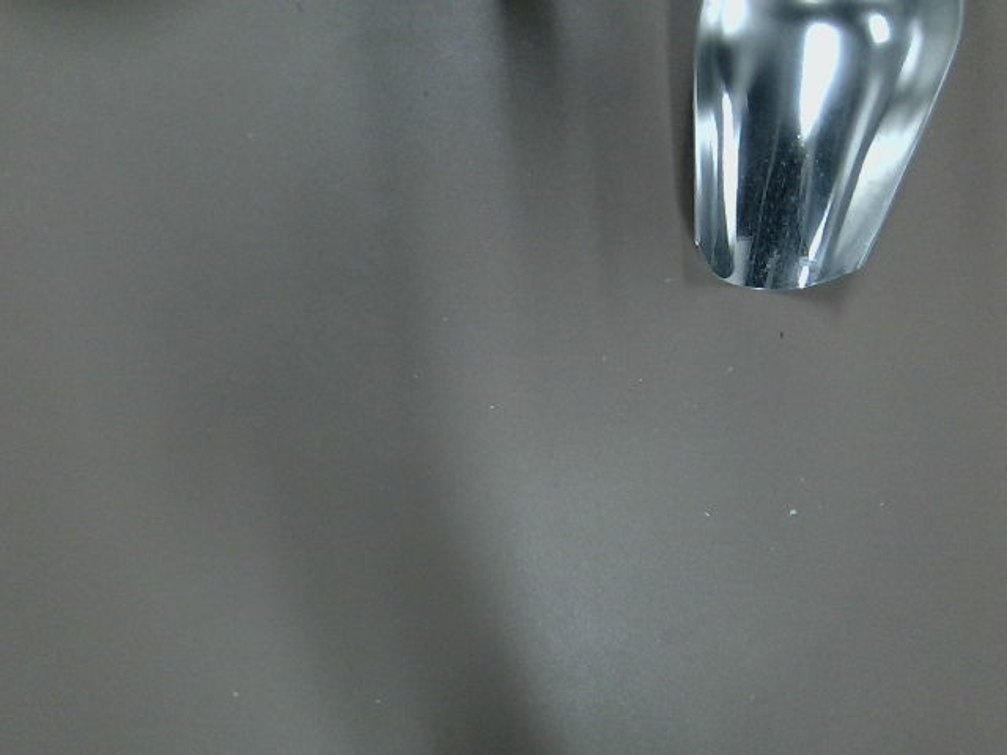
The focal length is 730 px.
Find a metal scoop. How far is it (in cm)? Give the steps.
Pixel: (815, 90)
Endpoints: (696, 144), (914, 144)
Apparent size = 914 - 696 = 218 px
Actual size ≈ 8.5 cm
Distance from the camera = focal length · actual size / apparent size = 730 · 8.5 / 218 = 28.5 cm
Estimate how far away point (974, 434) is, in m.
0.319
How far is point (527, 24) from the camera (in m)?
0.309
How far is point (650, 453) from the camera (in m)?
0.323
